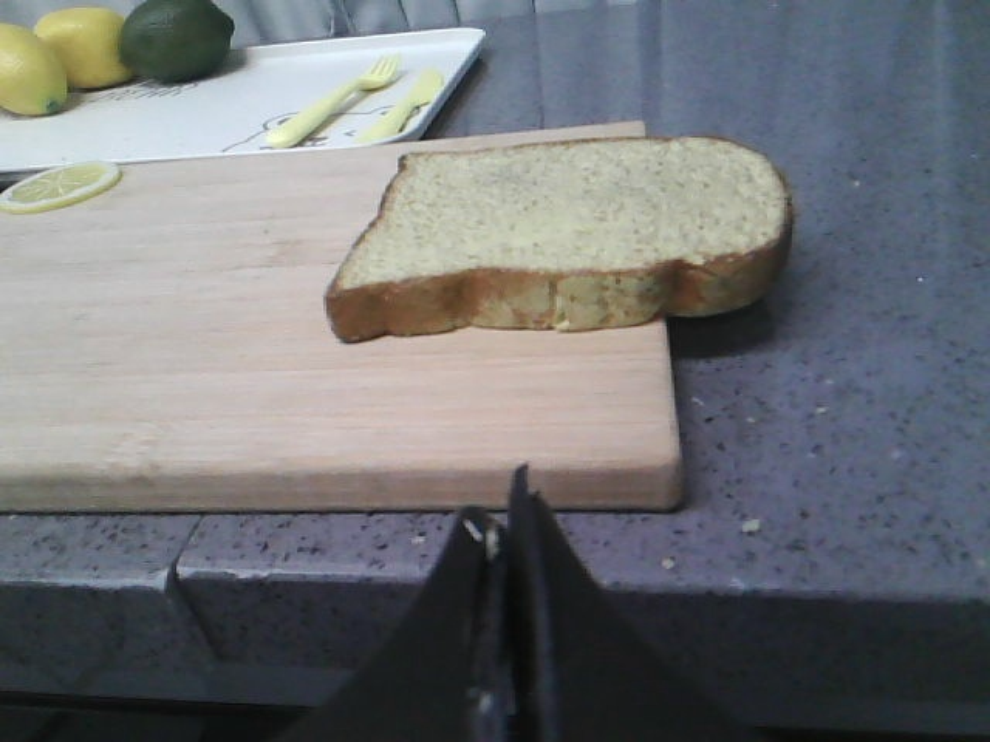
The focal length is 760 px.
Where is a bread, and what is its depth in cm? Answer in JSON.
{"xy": [596, 232], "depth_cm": 24.3}
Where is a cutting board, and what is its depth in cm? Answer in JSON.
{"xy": [177, 377], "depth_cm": 23.5}
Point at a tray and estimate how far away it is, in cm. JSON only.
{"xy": [221, 115], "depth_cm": 53.1}
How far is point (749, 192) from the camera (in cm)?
25.3
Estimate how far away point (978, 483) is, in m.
0.182
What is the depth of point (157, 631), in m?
0.199
